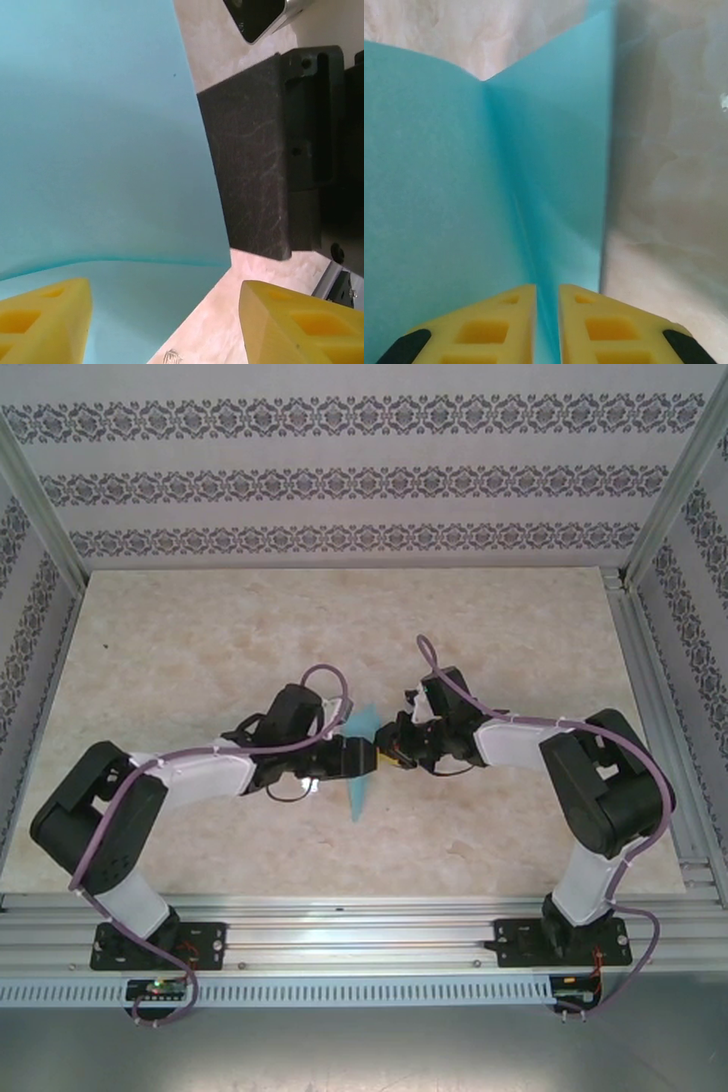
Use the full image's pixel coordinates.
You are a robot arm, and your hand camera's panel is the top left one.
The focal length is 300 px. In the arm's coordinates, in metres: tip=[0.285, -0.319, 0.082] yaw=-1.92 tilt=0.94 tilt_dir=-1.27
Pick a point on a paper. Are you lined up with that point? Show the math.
Paper: pixel (62, 136)
Going straight down, the gripper lands at: (71, 265)
Gap right in the image ≈ -0.008 m
Gap up in the image ≈ 0.057 m
Image right, in the arm's axes = (cos(yaw), sin(yaw)) = (cos(-1.92), sin(-1.92)) = (-0.342, -0.940)
Image up, in the arm's axes = (-sin(yaw), cos(yaw)) = (0.940, -0.342)
Move = gap right × image right + gap up × image up = -0.008 × (-0.342, -0.940) + 0.057 × (0.940, -0.342) = (0.056, -0.012) m
Goal = tip + move = (0.285, -0.319) + (0.056, -0.012) = (0.341, -0.331) m
Distance to move = √(0.056² + (-0.012)²) = 0.057 m
Lined up (within 0.02 m)? 0.057 ≥ 0.02, so no
